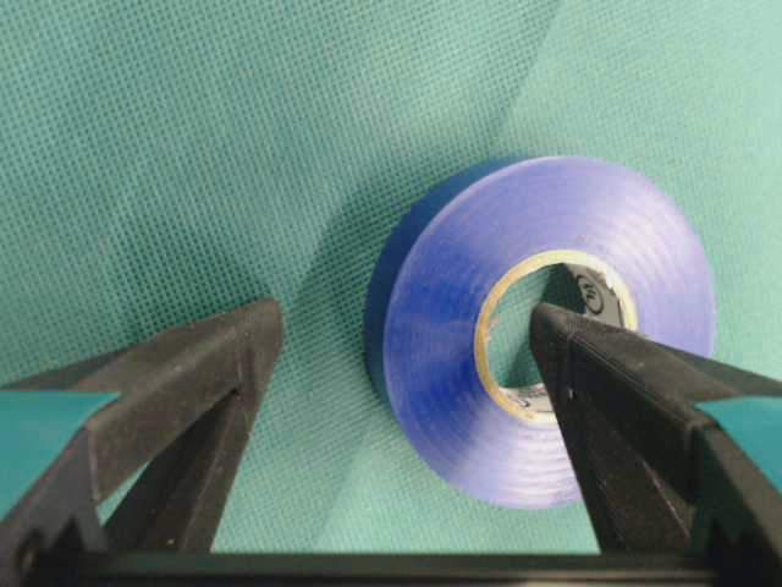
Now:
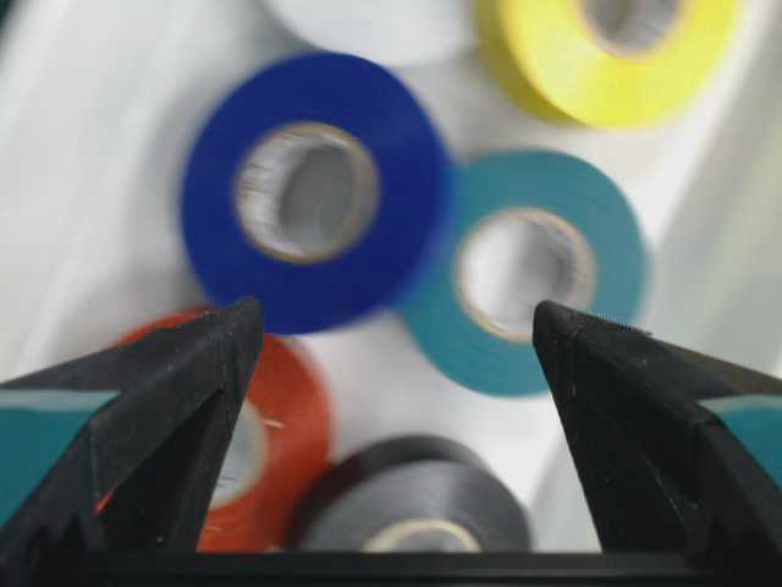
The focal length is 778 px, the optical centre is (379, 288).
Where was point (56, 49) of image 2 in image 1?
out of view
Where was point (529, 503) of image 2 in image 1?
out of view
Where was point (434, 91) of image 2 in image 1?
out of view
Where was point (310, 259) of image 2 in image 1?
out of view
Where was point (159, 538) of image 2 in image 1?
on the gripper
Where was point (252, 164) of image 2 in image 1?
out of view
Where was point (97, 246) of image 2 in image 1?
out of view
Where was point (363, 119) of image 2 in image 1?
out of view
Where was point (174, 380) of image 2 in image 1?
on the gripper
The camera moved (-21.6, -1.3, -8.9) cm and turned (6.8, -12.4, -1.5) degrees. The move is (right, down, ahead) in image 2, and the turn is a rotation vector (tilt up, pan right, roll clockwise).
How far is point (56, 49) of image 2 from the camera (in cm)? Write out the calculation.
In image 1: out of view, so can't triangulate
Estimated depth ≈ 19.7 cm
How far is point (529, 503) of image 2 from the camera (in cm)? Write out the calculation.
In image 1: out of view, so can't triangulate
Estimated depth ≈ 24.0 cm
